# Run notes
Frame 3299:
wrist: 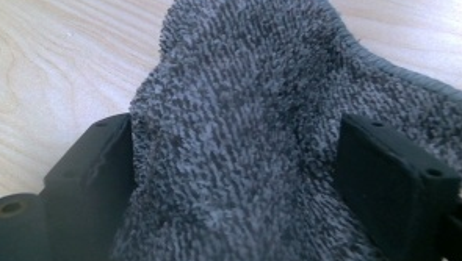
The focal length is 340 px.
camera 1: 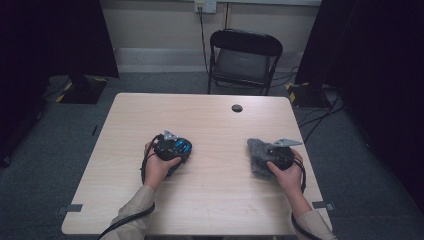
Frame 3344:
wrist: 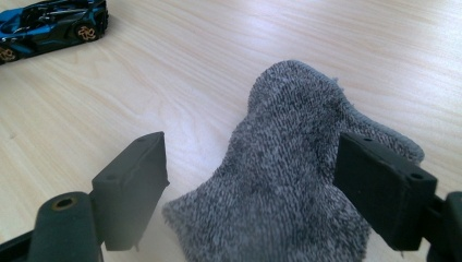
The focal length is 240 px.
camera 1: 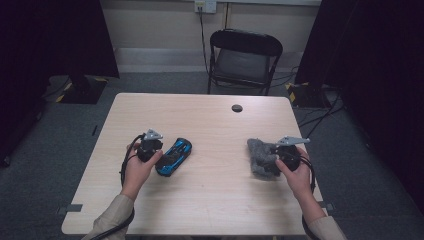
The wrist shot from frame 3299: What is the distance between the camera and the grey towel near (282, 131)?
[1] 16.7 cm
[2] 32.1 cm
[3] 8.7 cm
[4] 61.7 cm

[3] 8.7 cm

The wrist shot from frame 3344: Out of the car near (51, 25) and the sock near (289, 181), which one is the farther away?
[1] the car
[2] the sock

[1] the car

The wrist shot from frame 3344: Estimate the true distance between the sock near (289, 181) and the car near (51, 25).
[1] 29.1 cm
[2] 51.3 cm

[1] 29.1 cm

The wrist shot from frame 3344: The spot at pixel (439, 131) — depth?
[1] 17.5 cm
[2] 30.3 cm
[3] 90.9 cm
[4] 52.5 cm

[1] 17.5 cm

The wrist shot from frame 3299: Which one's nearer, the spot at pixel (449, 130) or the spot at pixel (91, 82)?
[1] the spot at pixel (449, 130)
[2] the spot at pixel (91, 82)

[1] the spot at pixel (449, 130)

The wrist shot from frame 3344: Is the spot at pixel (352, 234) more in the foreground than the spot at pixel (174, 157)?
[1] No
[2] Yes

[2] Yes

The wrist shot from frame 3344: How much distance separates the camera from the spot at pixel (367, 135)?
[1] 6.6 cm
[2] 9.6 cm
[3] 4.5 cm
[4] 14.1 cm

[4] 14.1 cm

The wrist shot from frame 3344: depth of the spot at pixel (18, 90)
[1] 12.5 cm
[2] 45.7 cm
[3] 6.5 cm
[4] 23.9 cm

[4] 23.9 cm

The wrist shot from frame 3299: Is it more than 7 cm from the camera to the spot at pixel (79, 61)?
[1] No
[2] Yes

[2] Yes

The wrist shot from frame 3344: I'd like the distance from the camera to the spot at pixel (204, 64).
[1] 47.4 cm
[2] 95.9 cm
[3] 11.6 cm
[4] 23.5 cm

[4] 23.5 cm

